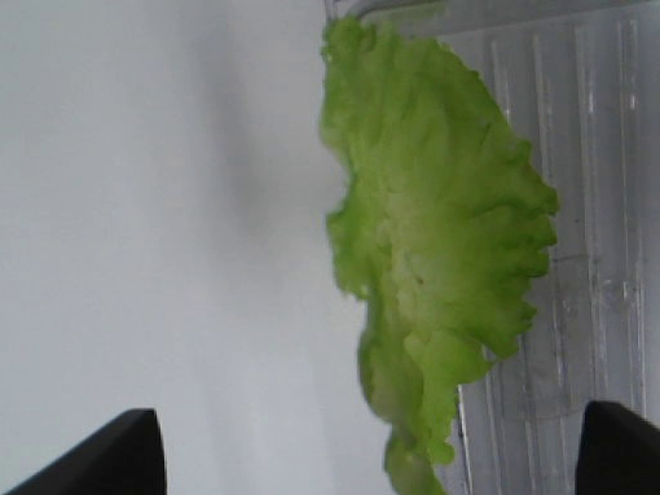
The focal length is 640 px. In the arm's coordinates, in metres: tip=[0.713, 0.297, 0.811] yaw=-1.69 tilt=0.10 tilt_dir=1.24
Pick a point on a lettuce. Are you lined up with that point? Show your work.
Lettuce: pixel (441, 233)
Going straight down, the gripper lands at: (390, 297)
Error right in the image ≈ 0.014 m
Error up in the image ≈ 0.026 m
Image right, in the arm's axes = (cos(yaw), sin(yaw)) = (cos(-1.69), sin(-1.69)) = (-0.119, -0.993)
Image up, in the arm's axes = (-sin(yaw), cos(yaw)) = (0.993, -0.119)
Move = error right × image right + error up × image up = 0.014 × (-0.119, -0.993) + 0.026 × (0.993, -0.119) = (0.024, -0.017) m
Target = tip + move = (0.713, 0.297) + (0.024, -0.017) = (0.737, 0.280) m
Distance to move = √(0.024² + (-0.017)²) = 0.029 m
Lined up (within 0.02 m)? 0.029 ≥ 0.02, so no
